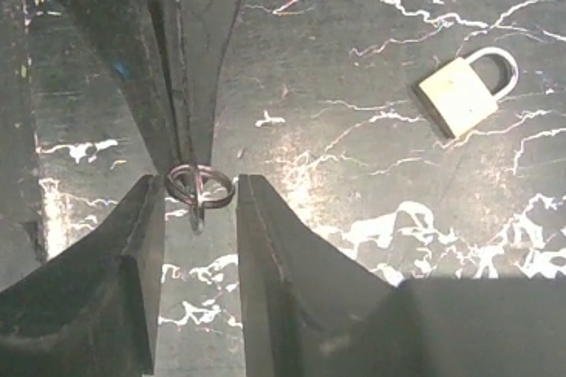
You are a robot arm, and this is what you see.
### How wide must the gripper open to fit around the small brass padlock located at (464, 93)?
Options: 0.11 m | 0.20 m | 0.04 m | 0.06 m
0.04 m

